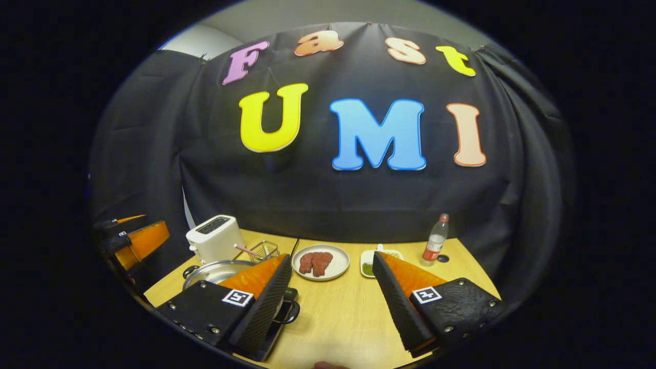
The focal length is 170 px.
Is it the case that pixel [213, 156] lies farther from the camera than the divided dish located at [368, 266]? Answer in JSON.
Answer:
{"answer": true}
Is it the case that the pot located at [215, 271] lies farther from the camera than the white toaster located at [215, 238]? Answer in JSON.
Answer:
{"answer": false}
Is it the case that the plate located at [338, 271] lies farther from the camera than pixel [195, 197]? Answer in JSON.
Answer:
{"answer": false}
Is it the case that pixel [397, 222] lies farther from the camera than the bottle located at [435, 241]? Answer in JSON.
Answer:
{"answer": true}
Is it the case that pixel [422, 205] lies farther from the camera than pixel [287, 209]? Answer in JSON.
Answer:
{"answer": false}
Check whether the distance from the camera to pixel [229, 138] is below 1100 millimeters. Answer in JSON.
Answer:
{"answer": true}
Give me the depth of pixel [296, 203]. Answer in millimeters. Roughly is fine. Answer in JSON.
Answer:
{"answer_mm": 665}
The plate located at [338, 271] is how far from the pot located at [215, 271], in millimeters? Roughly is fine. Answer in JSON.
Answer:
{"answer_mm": 417}
